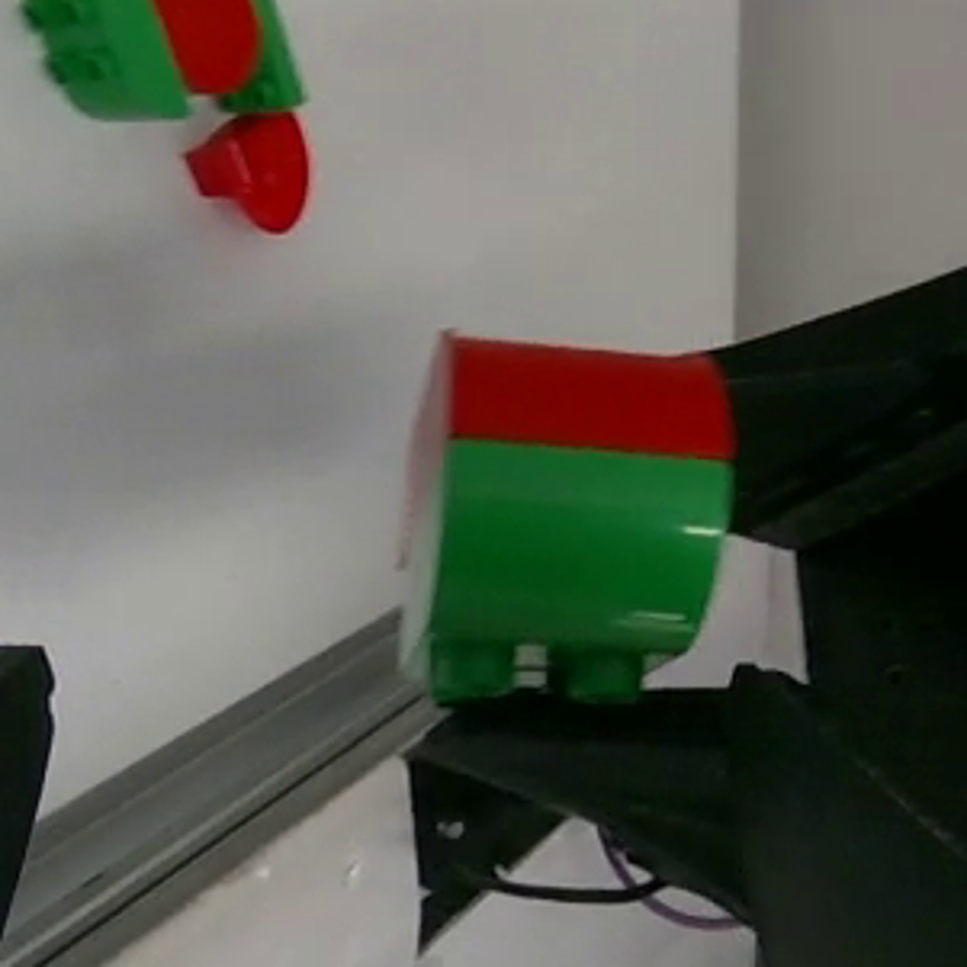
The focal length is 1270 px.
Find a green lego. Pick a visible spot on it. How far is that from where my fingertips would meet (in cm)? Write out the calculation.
Where the fingertips would meet: pixel (379, 683), depth ≈ 14.9 cm
Green lego: pixel (97, 30), depth ≈ 35.6 cm
Ahead = object depth − fingertip depth = 35.6 − 14.9 = 20.7 cm
Right of the fingertips ≈ -8.8 cm
Down from the fingertips ≈ -16.2 cm
Distance = √(ahead² + right² + down²) = √(20.7² + (-8.8)² + (-16.2)²) = 27.7 cm
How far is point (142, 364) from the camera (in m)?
0.424
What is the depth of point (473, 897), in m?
0.656
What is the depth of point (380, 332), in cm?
51.8
